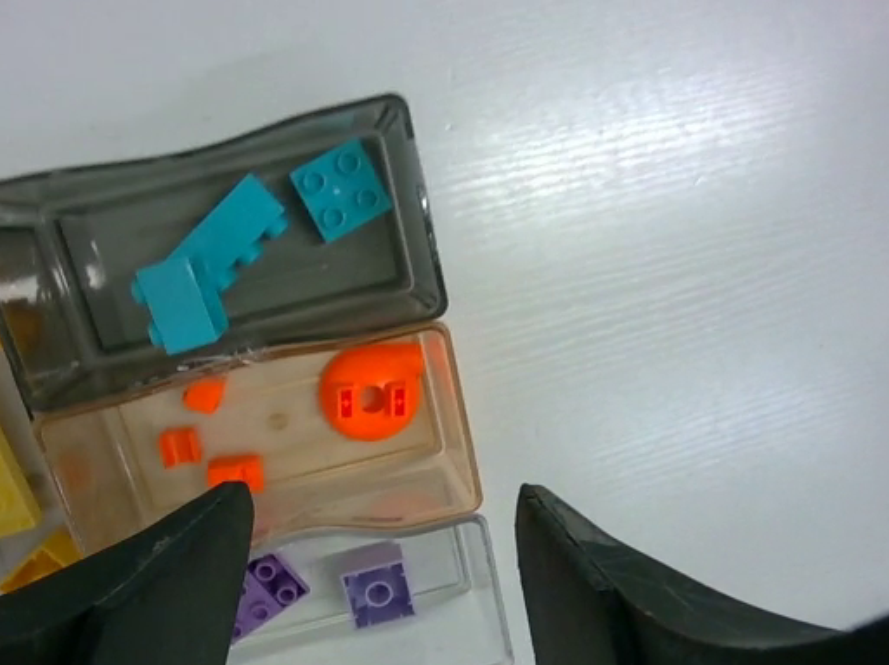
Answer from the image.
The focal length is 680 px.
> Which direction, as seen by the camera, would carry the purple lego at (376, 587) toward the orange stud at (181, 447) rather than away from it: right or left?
left
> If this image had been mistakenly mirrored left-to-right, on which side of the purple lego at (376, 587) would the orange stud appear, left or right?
right
